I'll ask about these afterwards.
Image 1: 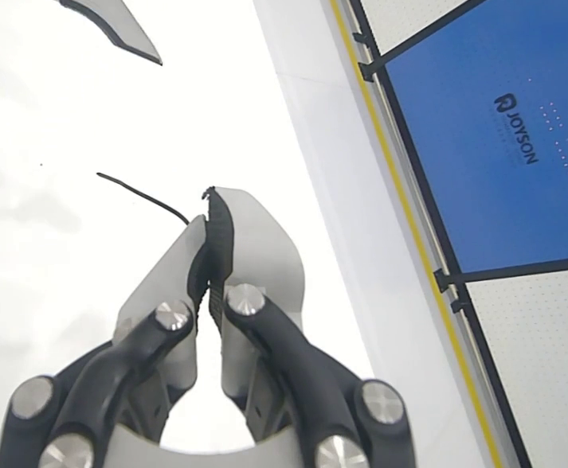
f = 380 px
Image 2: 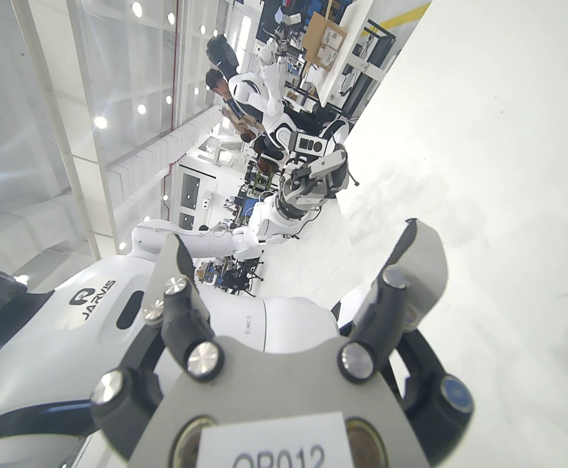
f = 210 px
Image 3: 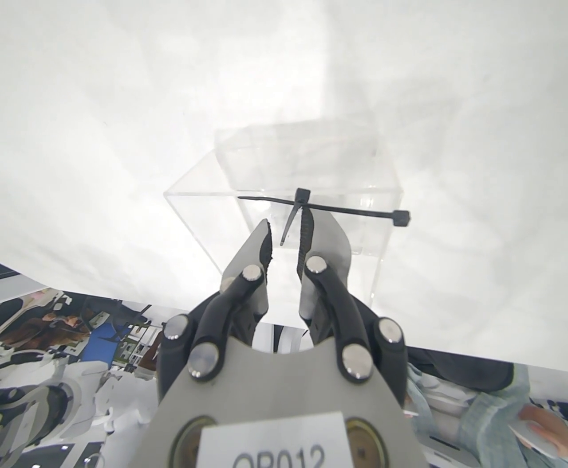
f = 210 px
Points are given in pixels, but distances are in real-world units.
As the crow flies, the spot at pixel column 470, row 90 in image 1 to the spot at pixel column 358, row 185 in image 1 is 0.81 meters.
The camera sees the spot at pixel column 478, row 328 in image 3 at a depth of 0.19 meters.
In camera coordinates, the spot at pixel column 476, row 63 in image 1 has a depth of 2.13 meters.
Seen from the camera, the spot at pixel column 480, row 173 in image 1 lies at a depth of 2.22 meters.
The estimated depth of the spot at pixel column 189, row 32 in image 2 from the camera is 4.19 meters.
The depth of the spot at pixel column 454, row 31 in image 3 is 0.06 meters.
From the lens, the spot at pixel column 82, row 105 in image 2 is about 2.52 meters away.
